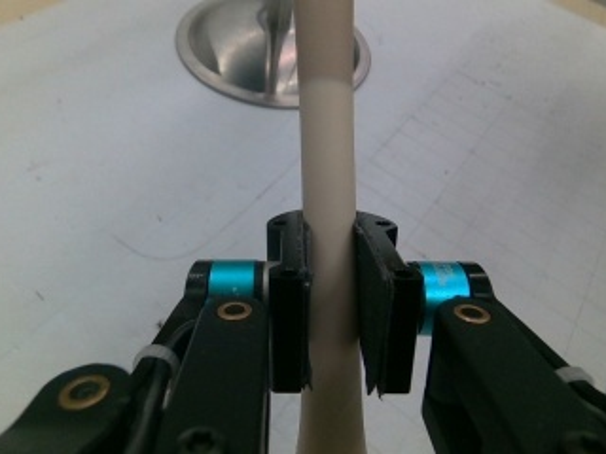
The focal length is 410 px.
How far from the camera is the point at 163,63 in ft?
0.939

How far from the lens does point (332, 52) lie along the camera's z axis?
93mm

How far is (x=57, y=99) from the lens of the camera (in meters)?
0.252

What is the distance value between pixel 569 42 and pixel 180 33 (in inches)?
14.01

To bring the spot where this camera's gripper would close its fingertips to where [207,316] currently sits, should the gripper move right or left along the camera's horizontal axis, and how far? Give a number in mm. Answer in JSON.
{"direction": "left", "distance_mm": 21}

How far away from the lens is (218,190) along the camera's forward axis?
9.15 inches

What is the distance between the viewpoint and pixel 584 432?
0.047m

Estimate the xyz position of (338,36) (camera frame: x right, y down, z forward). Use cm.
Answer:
(0.8, -4.3, 9.4)

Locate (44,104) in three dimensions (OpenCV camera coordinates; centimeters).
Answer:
(-16.0, -7.6, 24.8)

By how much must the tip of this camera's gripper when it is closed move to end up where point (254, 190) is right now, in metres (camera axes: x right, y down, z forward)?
(-0.033, -0.029, 0.123)

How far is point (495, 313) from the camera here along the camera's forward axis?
71 millimetres

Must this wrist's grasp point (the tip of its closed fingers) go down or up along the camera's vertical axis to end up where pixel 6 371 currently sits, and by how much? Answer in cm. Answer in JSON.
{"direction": "down", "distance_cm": 5.3}

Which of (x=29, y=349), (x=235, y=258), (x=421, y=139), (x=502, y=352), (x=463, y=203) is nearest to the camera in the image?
(x=502, y=352)

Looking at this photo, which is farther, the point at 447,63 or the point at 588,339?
the point at 447,63

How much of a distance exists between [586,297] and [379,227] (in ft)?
0.648

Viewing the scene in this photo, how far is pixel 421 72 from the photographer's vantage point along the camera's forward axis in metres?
0.327

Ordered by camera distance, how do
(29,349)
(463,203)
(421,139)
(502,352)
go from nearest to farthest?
(502,352)
(29,349)
(463,203)
(421,139)

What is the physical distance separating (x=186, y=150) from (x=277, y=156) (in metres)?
0.055

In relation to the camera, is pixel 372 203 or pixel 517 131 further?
pixel 517 131

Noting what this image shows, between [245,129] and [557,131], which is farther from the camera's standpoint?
[557,131]

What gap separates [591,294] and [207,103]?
0.845 ft

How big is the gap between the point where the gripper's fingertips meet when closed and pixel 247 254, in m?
0.105

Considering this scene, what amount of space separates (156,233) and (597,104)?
35.8 centimetres

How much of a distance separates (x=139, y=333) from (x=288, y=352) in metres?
0.126

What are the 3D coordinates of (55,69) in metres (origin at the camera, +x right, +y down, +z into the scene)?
(-0.165, -0.105, 0.266)

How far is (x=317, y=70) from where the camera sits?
92 mm

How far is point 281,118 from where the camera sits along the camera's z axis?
0.273m
